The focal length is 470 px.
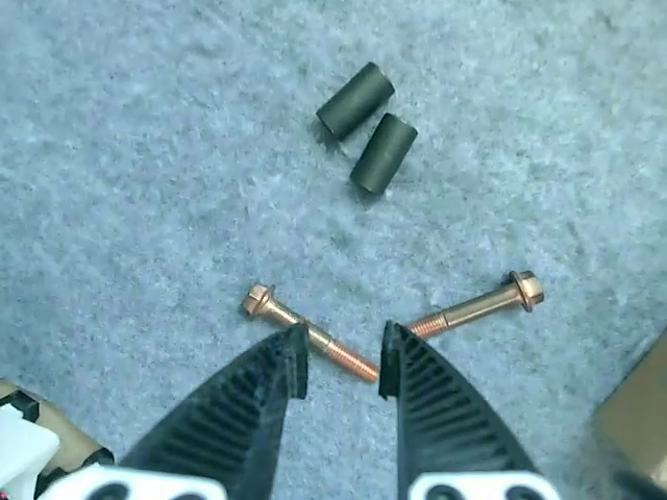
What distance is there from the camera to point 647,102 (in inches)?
8.49

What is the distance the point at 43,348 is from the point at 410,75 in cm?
23.0

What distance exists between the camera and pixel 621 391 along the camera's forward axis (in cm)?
22.3

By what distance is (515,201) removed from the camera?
8.78 inches

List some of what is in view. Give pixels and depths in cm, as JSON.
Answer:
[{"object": "grey table", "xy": [126, 156], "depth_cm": 23.3}, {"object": "sleeve", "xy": [354, 101], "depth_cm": 20.9}]

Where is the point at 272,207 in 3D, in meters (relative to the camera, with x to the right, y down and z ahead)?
(-0.036, -0.021, 0.231)

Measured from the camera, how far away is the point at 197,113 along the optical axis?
229 mm

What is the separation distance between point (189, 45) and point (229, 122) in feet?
0.134

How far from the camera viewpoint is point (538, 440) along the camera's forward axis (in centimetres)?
23.3

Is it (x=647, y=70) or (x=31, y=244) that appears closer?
(x=647, y=70)

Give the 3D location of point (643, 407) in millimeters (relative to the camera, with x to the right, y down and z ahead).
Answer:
(129, 68, 204)

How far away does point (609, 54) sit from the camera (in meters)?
0.215

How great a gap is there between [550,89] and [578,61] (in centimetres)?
1.7

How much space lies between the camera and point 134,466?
0.254 feet

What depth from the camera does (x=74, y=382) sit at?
24.4 centimetres

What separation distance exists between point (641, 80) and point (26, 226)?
1.001 feet
